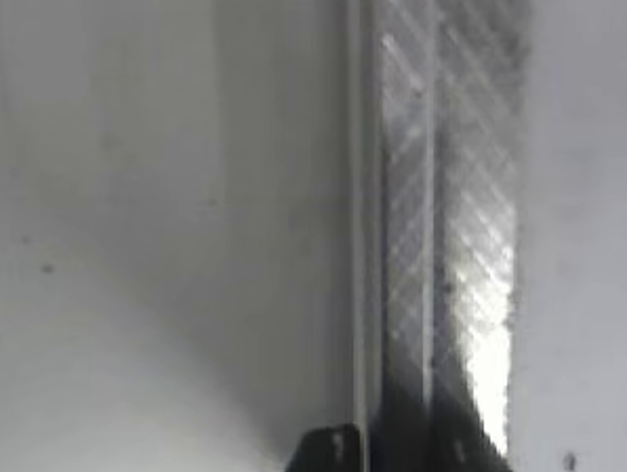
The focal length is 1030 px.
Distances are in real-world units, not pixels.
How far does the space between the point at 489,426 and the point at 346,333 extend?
2.1 cm

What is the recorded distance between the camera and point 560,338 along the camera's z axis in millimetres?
124

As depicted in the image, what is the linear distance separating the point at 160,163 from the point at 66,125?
10 mm

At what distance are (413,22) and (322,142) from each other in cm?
1.7

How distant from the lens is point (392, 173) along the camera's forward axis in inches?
4.27

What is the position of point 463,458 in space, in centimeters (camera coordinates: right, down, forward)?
(1.6, 2.3, 10.6)

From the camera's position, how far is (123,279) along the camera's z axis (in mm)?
116

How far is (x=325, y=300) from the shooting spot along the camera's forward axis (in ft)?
0.393

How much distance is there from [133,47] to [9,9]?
0.48 inches

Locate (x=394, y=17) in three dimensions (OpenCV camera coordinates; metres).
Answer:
(0.008, -0.022, 0.103)

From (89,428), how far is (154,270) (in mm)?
21

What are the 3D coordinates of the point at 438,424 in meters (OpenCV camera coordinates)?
(0.014, 0.021, 0.117)

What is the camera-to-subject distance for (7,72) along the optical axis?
0.106 meters

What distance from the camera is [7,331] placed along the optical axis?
116 millimetres

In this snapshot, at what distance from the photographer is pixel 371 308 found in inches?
4.58

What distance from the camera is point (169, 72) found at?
10.8cm

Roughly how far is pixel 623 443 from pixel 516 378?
0.061ft

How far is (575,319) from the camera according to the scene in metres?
0.124
